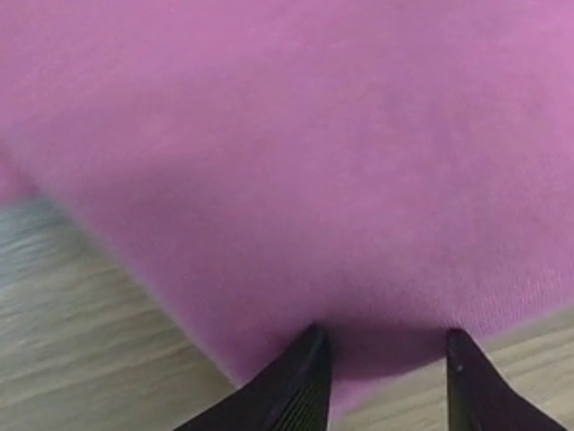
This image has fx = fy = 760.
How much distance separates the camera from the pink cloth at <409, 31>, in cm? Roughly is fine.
13 centimeters.
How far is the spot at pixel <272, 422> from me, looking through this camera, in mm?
94 millimeters.
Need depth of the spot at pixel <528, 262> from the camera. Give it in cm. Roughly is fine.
15 centimeters.
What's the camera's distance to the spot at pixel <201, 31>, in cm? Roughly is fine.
12 centimeters.
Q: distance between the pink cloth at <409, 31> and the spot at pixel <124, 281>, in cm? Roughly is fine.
7 centimeters.
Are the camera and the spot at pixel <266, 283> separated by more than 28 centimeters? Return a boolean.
False
